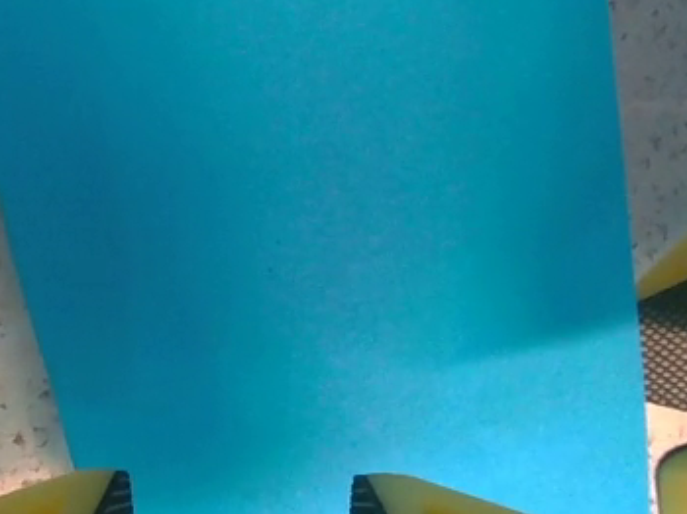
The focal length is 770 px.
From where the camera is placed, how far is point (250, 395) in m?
0.123

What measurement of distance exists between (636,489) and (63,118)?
12.6 centimetres

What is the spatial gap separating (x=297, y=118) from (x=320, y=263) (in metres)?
0.024

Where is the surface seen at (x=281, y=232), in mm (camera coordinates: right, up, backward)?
(-10, 4, -122)

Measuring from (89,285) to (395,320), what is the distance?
0.170 ft

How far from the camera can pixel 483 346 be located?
140mm

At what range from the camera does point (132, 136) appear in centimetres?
11.1

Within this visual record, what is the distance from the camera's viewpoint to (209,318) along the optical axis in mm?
118

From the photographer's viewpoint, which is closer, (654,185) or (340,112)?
(340,112)

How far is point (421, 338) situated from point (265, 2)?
6.2 cm

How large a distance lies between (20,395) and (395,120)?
2.93 inches

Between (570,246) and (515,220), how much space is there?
0.042ft

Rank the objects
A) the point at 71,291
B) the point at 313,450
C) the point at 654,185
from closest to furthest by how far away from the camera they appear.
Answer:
the point at 71,291, the point at 313,450, the point at 654,185

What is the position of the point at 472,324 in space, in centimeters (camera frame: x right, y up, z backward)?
(2.2, -1.2, -13.9)

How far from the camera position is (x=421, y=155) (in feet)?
0.434

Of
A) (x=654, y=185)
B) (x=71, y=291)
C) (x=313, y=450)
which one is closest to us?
(x=71, y=291)

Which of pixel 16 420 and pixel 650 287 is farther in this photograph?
pixel 650 287

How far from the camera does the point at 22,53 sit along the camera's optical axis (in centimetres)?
10.2

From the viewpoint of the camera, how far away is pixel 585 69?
0.149 m

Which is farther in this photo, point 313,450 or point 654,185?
point 654,185

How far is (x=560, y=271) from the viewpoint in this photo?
0.477ft

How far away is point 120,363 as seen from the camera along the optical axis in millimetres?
113

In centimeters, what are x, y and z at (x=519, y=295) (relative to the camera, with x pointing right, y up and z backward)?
(3.1, -0.7, -14.2)
